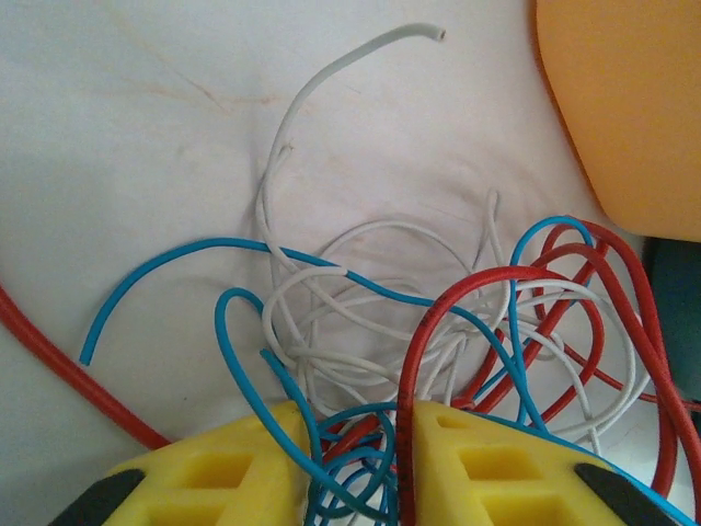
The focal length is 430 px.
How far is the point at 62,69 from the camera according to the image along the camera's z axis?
0.08 meters

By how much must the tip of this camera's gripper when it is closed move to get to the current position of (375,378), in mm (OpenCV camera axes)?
(5, -2, 29)

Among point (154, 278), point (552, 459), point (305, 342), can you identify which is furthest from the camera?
point (305, 342)

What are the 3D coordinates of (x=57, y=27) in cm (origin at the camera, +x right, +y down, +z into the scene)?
(-5.1, -4.1, 7.5)

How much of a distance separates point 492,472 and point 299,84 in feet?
0.30

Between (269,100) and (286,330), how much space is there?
0.06 meters

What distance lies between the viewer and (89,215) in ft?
0.26

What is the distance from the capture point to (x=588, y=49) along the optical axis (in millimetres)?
139

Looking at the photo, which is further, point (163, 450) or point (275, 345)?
point (275, 345)

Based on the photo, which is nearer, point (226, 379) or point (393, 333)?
point (226, 379)

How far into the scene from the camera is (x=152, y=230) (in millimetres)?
87

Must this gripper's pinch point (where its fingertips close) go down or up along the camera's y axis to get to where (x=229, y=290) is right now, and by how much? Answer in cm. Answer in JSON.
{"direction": "up", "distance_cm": 2.8}

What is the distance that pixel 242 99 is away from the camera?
0.313ft

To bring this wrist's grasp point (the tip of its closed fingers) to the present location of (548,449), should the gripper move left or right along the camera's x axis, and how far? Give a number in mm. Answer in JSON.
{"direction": "right", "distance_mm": 30}

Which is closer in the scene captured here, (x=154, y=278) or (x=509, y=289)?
(x=154, y=278)

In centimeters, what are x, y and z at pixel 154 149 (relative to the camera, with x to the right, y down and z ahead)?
(-3.9, -2.3, 8.6)

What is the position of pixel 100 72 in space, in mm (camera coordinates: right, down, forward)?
(-47, -35, 79)

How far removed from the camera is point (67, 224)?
0.257ft

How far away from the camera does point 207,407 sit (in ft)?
0.32

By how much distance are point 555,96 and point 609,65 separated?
0.03 m

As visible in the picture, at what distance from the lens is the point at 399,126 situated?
0.12 metres

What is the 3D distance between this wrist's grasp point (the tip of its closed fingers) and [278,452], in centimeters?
2.8

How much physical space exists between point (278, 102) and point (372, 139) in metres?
0.03

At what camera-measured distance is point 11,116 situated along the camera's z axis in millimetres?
72

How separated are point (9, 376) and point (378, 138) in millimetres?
97

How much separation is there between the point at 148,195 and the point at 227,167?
0.02 meters

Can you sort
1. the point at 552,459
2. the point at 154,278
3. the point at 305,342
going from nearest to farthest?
the point at 552,459 < the point at 154,278 < the point at 305,342
